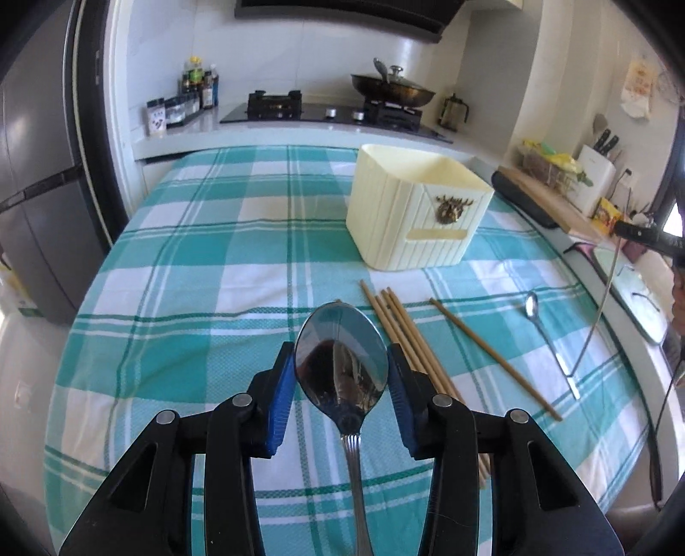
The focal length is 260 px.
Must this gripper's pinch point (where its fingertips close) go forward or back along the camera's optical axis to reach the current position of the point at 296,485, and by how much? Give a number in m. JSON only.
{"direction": "forward", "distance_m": 0.023}

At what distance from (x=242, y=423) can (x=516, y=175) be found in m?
0.824

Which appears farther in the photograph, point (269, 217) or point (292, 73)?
point (292, 73)

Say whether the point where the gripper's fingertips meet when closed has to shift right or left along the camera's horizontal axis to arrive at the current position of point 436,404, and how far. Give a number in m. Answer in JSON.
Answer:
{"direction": "right", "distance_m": 0.030}

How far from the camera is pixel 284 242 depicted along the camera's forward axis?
1.126ft

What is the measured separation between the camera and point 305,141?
0.614 meters

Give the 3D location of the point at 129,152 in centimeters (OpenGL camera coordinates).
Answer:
(-56.8, 35.5, -47.8)

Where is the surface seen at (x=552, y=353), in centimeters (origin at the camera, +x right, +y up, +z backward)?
(29.5, -9.7, -26.9)

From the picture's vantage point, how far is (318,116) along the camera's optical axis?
27.84 inches

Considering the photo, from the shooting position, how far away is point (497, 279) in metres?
0.361

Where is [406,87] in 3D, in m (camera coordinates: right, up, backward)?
(0.218, 0.636, -0.670)

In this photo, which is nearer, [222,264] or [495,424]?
[495,424]

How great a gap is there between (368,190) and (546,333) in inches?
12.74

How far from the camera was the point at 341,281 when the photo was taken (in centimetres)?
30.9

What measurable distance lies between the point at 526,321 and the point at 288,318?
0.319 metres

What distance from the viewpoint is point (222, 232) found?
0.345 m

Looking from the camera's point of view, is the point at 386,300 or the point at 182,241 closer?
the point at 386,300

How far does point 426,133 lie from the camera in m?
0.782

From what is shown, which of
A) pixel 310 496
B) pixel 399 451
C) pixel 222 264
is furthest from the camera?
pixel 222 264

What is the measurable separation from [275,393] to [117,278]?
1.061ft

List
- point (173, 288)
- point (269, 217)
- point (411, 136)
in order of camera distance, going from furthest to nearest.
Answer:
point (411, 136), point (269, 217), point (173, 288)

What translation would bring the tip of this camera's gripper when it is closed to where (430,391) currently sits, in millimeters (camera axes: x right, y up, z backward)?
(31, -2, 50)

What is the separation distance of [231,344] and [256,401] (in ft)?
0.567

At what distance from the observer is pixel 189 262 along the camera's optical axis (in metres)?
0.294

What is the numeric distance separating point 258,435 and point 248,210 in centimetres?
38.5

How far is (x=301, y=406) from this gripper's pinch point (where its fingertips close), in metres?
0.103

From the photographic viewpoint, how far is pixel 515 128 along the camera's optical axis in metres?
0.708
